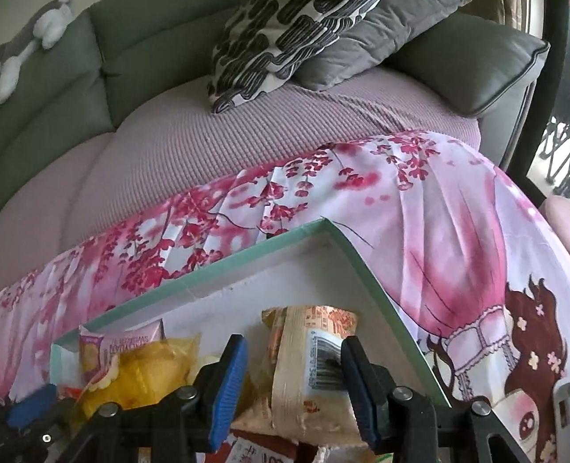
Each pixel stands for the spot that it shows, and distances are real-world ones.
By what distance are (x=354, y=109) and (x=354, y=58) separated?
0.372 feet

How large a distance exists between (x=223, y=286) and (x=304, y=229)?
8.0cm

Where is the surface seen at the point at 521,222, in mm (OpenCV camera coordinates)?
(236, -20, 196)

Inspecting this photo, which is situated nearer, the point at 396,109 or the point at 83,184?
the point at 396,109

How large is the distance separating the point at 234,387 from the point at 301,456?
5.1cm

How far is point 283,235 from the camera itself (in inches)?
8.00

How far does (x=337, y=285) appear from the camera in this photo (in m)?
0.194

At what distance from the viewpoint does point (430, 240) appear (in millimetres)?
206

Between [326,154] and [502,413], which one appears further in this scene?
[326,154]

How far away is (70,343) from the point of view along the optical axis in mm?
187

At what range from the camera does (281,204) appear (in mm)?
266

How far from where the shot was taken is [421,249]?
0.668 feet

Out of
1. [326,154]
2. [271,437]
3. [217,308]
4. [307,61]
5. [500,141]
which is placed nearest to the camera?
[271,437]

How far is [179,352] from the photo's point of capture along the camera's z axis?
0.442 ft

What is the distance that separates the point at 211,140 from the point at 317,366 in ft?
1.132

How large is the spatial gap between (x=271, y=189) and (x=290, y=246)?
0.088 meters

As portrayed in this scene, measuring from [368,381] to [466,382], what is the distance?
0.115 m

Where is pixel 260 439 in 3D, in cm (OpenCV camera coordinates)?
(-1.3, 9.8, 10.0)

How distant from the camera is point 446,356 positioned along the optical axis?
0.473 ft

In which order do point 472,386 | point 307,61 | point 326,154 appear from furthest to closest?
point 307,61 > point 326,154 > point 472,386

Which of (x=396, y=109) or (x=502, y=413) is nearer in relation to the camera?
(x=502, y=413)

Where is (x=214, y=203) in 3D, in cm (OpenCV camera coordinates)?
(-7.5, -3.2, 28.5)

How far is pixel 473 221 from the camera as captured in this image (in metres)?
0.209
